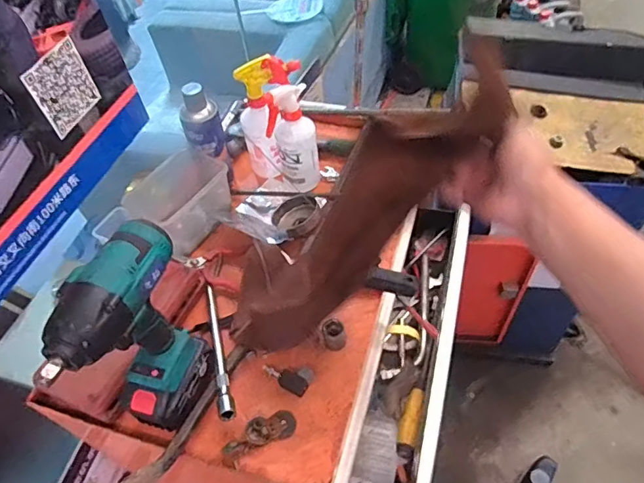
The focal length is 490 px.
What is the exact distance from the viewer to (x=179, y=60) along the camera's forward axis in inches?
74.13

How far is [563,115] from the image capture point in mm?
1059

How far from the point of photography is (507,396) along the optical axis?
155.2 cm

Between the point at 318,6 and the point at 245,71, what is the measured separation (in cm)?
114.1

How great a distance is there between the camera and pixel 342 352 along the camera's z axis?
69.9 cm

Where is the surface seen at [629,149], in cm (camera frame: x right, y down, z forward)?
(63.5, -18.9, 101.4)

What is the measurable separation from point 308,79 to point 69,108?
93.2 centimetres

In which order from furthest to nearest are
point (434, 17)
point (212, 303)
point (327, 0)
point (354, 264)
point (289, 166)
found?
point (434, 17), point (327, 0), point (289, 166), point (212, 303), point (354, 264)

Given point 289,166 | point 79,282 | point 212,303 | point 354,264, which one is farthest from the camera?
point 289,166

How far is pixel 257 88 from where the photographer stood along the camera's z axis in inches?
31.38

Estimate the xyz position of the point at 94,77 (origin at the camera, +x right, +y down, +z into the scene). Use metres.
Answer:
(-0.331, -0.239, 0.718)

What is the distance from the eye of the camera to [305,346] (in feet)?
2.318

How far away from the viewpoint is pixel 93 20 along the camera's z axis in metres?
0.688

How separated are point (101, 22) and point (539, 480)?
1.313 m

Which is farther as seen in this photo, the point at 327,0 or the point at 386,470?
the point at 327,0

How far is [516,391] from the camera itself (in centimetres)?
154.4

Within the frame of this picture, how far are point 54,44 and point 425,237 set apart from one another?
0.766 m

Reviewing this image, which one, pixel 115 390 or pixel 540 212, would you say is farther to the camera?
pixel 115 390

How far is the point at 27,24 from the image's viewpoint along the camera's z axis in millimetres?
599

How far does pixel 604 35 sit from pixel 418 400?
985 mm

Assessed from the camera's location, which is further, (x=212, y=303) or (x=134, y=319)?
(x=212, y=303)

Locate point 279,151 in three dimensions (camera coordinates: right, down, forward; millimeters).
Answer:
(-74, -155, 848)

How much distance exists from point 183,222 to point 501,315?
1070 mm
